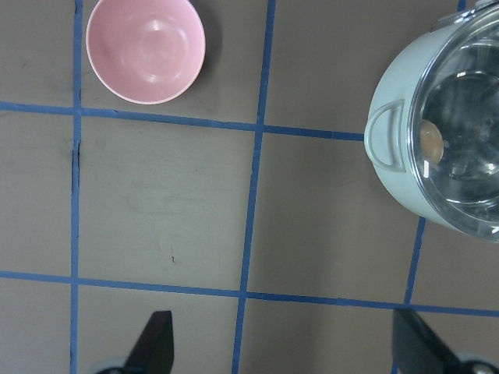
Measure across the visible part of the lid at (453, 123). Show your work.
Actual size: about 19.4 cm
Edges: (453, 33), (453, 226)
Size in pixels = 226 - 33 = 193 px
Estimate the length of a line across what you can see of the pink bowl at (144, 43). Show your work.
Actual size: about 13.2 cm
Edges: (87, 52), (204, 52)
Size in pixels = 204 - 87 = 117 px
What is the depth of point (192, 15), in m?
0.416
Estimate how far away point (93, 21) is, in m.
0.403
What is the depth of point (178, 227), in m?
0.501
